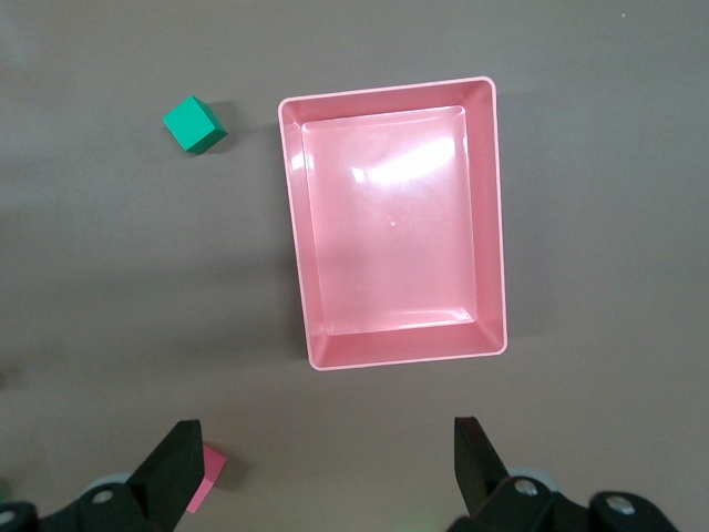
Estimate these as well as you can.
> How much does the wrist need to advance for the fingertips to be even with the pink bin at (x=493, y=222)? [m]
0.353
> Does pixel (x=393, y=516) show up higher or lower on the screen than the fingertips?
lower
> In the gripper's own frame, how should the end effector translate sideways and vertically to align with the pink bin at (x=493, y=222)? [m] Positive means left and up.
-0.176, 0.073
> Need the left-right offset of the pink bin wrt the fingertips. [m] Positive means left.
-0.176
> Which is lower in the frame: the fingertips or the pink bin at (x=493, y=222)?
the fingertips
